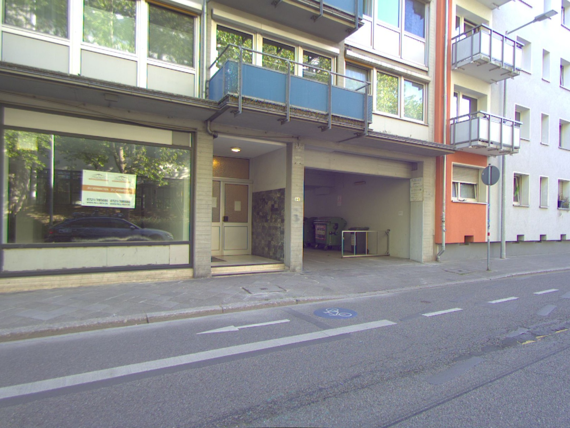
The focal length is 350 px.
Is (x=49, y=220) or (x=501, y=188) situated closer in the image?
(x=501, y=188)

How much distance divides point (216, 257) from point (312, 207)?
8999 millimetres

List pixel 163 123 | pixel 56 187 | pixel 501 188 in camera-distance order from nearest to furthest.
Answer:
pixel 163 123
pixel 501 188
pixel 56 187

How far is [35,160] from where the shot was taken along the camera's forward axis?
36.4ft

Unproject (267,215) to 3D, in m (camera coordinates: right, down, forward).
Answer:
(-0.51, 0.03, 10.51)

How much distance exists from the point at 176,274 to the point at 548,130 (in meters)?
17.4

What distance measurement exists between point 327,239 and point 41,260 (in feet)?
35.0

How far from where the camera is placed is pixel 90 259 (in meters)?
7.20

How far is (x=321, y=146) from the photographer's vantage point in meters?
10.4

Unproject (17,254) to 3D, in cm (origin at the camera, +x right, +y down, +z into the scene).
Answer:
(-502, 72, 664)

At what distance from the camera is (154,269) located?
25.6ft

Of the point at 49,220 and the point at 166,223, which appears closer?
the point at 166,223

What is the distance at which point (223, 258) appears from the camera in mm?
9712

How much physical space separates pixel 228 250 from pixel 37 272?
5.34 m

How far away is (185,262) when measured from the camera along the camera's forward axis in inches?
324

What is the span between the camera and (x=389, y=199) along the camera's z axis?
1348 centimetres

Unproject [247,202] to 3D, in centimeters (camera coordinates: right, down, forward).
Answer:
(-125, -35, 1152)

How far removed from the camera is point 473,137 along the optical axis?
11.7 m

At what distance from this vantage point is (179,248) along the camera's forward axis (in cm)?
811

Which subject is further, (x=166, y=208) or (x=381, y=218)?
(x=381, y=218)

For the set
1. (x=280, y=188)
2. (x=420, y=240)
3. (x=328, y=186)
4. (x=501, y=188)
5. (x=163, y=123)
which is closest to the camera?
(x=163, y=123)

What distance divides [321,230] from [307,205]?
130 inches

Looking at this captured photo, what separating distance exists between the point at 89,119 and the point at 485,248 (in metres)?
14.2
